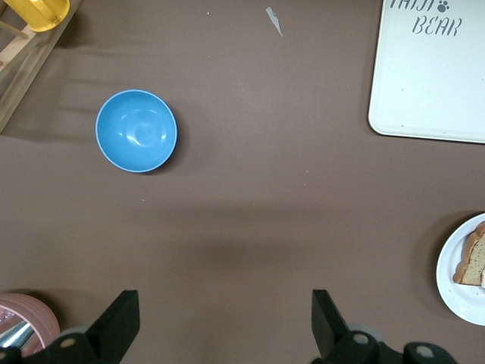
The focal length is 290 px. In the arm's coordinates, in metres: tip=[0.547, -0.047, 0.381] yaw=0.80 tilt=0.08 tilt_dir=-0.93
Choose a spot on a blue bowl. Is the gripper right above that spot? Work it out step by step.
Blue bowl: pixel (135, 123)
Spot straight below the gripper: (242, 184)
Error right in the image ≈ -0.190 m
Error up in the image ≈ 0.115 m
Image right, in the arm's axes = (cos(yaw), sin(yaw)) = (cos(0.80), sin(0.80)) = (0.697, 0.717)
Image up, in the arm's axes = (-sin(yaw), cos(yaw)) = (-0.717, 0.697)
Move = error right × image right + error up × image up = -0.190 × (0.697, 0.717) + 0.115 × (-0.717, 0.697) = (-0.215, -0.056) m
Target = tip + move = (0.547, -0.047) + (-0.215, -0.056) = (0.332, -0.103) m
Length of the move = √((-0.215)² + (-0.056)²) = 0.222 m
Lined up (within 0.02 m)? 0.222 ≥ 0.02, so no
